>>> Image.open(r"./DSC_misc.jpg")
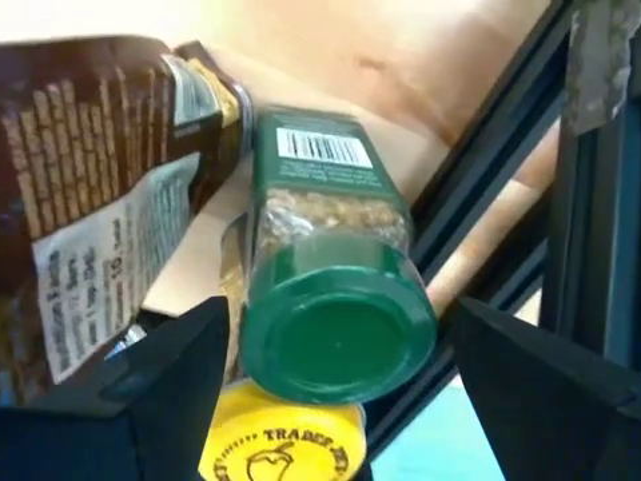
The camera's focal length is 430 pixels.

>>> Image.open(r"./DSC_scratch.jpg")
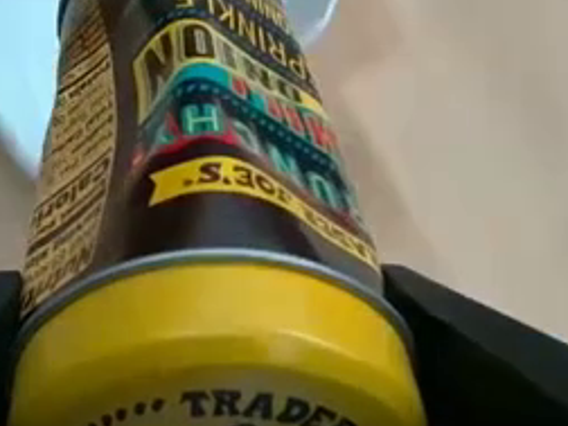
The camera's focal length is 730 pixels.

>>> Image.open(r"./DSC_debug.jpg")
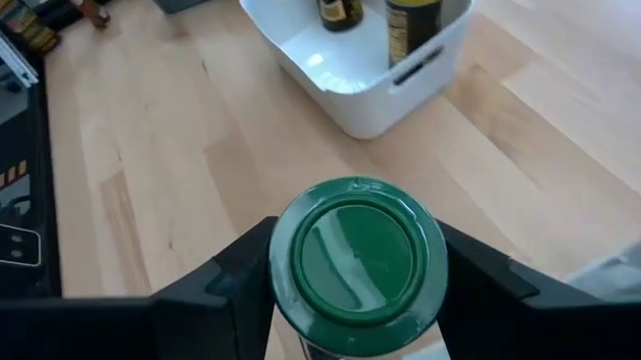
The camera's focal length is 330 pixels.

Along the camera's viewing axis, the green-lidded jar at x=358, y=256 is 7.8cm out.
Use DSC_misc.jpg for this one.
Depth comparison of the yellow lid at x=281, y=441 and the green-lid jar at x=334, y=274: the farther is the yellow lid.
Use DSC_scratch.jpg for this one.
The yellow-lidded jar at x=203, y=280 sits 7.3cm from the camera.
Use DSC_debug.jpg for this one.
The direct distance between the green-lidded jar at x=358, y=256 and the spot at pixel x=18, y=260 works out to 39.1cm.
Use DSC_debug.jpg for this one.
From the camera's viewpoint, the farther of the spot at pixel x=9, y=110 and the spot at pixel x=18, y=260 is the spot at pixel x=9, y=110.
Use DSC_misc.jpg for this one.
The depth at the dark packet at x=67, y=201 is 8.2cm.
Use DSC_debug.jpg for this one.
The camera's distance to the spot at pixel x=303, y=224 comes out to 8.2cm.
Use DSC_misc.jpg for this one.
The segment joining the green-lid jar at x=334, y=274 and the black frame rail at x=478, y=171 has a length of 11.6cm.
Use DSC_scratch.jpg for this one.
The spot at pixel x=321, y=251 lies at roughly 8.2cm from the camera.
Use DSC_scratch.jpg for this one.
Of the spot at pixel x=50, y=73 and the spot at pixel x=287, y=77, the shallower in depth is the spot at pixel x=287, y=77.
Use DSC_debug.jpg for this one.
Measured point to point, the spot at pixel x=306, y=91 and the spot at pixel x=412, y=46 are 12.7cm apart.
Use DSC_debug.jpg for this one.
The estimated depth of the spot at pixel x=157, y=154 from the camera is 37.8cm.
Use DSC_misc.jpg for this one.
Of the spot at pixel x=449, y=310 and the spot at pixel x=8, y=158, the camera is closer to the spot at pixel x=8, y=158.
